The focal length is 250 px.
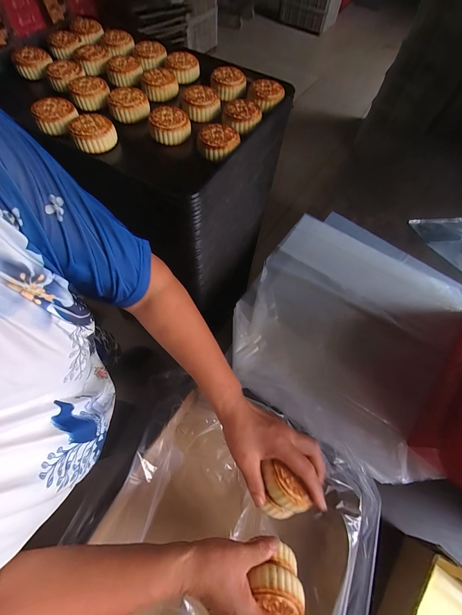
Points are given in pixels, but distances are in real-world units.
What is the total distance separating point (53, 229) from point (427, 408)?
2.384ft

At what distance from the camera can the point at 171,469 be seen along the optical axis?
18.83 inches

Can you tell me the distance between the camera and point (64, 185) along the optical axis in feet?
0.705

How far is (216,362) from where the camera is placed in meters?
0.331

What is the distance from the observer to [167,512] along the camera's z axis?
444 mm

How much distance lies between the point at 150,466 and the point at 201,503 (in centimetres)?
13.1

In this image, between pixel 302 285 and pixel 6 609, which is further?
pixel 302 285

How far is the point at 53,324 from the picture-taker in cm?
24.3

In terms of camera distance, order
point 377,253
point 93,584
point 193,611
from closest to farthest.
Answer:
point 93,584 < point 193,611 < point 377,253

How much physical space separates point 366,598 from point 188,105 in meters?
0.897

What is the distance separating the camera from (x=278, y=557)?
0.326m

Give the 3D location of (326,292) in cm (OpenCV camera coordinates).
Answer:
(25.5, -3.9, 65.7)

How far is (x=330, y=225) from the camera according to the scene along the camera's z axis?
78.4 cm

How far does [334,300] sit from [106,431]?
569 millimetres

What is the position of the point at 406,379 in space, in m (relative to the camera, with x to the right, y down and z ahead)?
(0.403, 0.166, 0.569)

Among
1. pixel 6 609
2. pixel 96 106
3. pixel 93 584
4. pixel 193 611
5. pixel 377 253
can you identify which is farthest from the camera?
pixel 377 253

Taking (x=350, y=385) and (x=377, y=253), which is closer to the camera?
(x=350, y=385)

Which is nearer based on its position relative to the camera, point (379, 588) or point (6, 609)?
point (6, 609)

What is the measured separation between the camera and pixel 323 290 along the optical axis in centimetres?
65.9

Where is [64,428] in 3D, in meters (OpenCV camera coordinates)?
(-0.192, 0.139, 0.284)

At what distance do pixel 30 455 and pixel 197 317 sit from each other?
0.223 meters

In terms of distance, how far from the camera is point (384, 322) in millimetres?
612

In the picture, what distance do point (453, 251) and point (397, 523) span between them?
685 mm
